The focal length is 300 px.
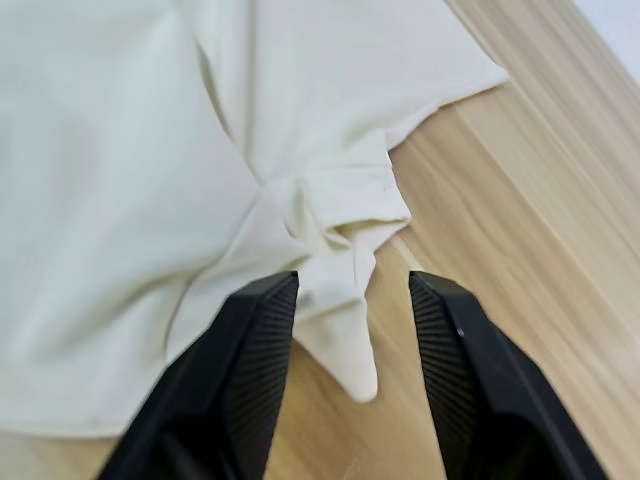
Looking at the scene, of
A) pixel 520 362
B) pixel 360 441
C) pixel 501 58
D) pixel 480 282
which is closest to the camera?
pixel 520 362

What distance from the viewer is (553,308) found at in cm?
20.3

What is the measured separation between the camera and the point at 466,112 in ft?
0.763

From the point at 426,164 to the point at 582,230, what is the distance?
142 millimetres

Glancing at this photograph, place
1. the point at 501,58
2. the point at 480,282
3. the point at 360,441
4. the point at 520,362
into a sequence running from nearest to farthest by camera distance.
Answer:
the point at 520,362
the point at 360,441
the point at 480,282
the point at 501,58

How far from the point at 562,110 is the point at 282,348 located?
0.352 metres

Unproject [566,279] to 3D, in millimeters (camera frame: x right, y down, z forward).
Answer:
(169, 15, 213)

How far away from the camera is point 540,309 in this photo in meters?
0.199

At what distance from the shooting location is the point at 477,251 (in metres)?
0.197

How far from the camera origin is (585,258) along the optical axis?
0.227 m

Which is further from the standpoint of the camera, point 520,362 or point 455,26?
point 455,26

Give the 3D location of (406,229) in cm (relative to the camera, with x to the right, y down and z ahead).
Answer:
(4.9, -1.7, 18.3)

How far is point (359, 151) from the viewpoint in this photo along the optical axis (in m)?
0.181

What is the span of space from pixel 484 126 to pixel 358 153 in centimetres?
12.3

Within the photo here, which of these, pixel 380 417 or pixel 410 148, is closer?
pixel 380 417

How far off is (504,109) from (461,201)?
0.368 ft

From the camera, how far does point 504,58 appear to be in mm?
273

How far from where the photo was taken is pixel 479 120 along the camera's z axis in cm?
23.5

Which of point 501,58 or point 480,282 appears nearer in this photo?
point 480,282

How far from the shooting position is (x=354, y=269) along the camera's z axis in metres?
0.150

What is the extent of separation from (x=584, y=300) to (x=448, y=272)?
0.112m

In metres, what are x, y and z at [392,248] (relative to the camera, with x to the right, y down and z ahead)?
(0.039, -0.005, 0.175)

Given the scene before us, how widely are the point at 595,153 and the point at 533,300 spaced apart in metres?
0.190
